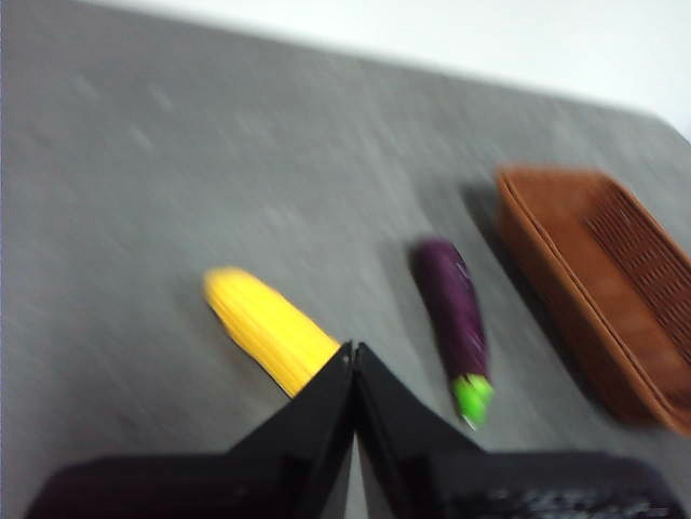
How far ahead, along the approach direction, is the yellow corn cob from the gripper fingers (cm)? Answer: Approximately 16.6 cm.
What's the lateral misalignment of the yellow corn cob relative to the jaws (cm)? Answer: 5.6 cm left.
